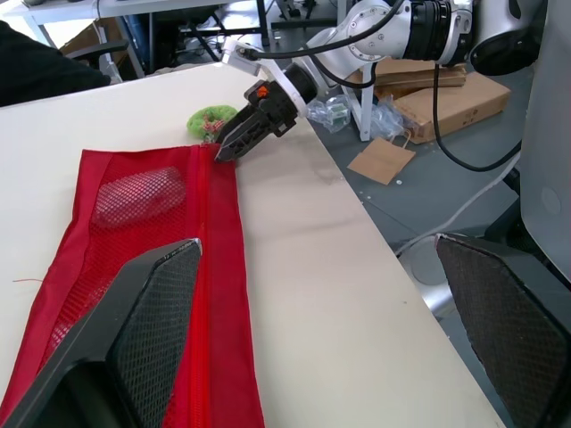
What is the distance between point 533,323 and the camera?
0.212 ft

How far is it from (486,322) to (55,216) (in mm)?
400

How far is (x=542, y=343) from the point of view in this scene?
0.205 feet

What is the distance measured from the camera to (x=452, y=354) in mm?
235

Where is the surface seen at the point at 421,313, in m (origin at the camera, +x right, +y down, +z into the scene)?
(0.096, 0.072, 0.257)

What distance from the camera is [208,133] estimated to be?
0.42 metres

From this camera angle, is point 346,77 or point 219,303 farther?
point 346,77

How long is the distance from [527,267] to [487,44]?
32.7cm

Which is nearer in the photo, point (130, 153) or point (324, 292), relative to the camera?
point (324, 292)

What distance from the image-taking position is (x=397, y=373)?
0.23m

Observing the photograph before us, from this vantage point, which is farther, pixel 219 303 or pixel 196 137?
pixel 196 137

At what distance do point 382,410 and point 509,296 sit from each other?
0.18 m

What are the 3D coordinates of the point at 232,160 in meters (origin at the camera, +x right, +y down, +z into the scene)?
(-0.057, -0.055, 0.364)

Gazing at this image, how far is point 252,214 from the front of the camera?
0.34m

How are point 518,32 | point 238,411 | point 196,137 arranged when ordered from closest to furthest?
point 238,411, point 518,32, point 196,137

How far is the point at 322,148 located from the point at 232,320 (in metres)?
0.22

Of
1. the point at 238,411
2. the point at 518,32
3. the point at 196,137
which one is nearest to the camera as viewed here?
the point at 238,411

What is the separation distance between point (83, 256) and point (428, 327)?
28.6 cm

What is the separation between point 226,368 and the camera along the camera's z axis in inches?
9.02

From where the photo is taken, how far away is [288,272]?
28.9 centimetres

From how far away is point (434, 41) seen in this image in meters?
0.34

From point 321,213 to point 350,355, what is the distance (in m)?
0.13

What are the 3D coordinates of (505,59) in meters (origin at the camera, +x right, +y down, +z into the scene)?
(0.201, -0.143, 0.327)
